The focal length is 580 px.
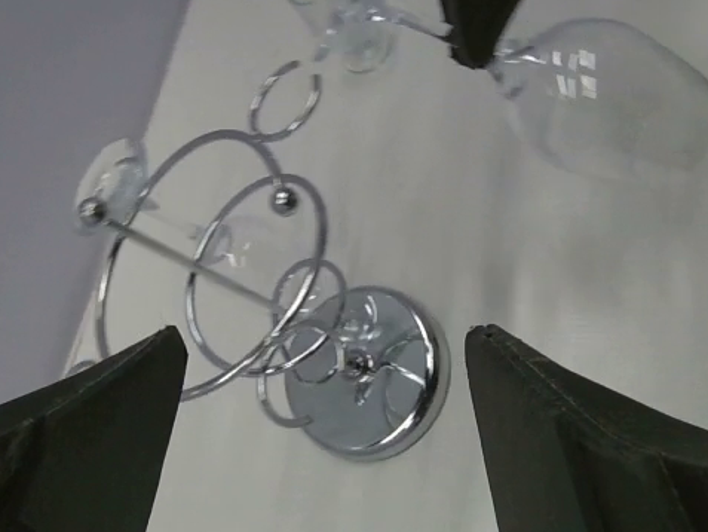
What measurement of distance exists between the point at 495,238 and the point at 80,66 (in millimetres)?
526

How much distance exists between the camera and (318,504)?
481 millimetres

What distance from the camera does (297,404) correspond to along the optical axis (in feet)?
1.645

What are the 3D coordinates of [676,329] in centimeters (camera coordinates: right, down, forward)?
(22.6, 4.4, 40.9)

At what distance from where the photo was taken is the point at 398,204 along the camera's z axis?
1.798 ft

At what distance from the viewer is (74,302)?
69.0cm

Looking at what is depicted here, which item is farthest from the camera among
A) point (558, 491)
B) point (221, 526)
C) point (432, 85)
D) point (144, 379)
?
point (432, 85)

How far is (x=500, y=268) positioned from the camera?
0.482 metres

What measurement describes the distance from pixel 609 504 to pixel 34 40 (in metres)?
0.730

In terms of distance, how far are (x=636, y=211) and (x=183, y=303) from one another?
0.447 m

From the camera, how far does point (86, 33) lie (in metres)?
0.683

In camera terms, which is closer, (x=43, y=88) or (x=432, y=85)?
(x=432, y=85)

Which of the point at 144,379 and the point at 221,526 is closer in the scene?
the point at 144,379

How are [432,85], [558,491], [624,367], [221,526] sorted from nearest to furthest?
[558,491]
[624,367]
[221,526]
[432,85]

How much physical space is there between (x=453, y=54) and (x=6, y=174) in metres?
0.525

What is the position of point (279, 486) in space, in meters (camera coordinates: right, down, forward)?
(-0.065, 0.191, 0.502)

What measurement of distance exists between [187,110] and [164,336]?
0.655m

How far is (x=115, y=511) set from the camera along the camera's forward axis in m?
0.120

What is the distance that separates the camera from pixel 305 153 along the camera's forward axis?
0.623 meters

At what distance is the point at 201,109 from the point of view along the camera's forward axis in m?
0.729

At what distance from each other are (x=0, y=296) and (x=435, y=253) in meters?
0.462

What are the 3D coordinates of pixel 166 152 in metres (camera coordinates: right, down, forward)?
(-0.237, -0.144, 0.730)

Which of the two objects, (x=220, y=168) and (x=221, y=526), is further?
(x=220, y=168)
